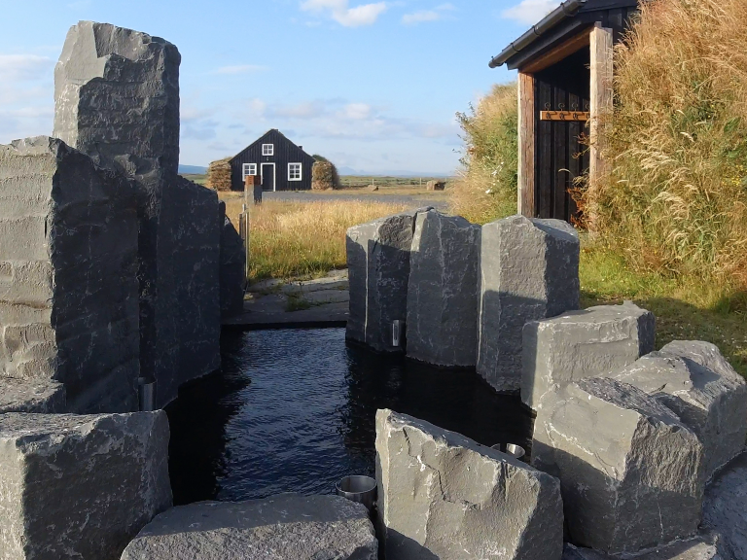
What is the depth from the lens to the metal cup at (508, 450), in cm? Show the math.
Edge pixels: (492, 445), (523, 457)
Real size across the view: about 15.5 cm
Size in pixels = sqrt((523 - 492)^2 + (457 - 445)^2) = 33 px
Focal length: about 740 px
Depth = focal length * real size / size in pixels = 740 * 15.5 / 33 = 347.6 cm
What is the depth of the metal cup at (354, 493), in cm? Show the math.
Edge pixels: (336, 492), (377, 492)
Real size across the view: about 17.4 cm
Size in pixels = 377 - 336 = 41 px
Depth = focal length * real size / size in pixels = 740 * 17.4 / 41 = 314.0 cm
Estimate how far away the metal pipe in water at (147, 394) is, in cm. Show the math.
Edge pixels: (143, 377), (143, 411)
Real size across the view: about 19.3 cm
Size in pixels = 411 - 377 = 34 px
Depth = focal length * real size / size in pixels = 740 * 19.3 / 34 = 420.1 cm
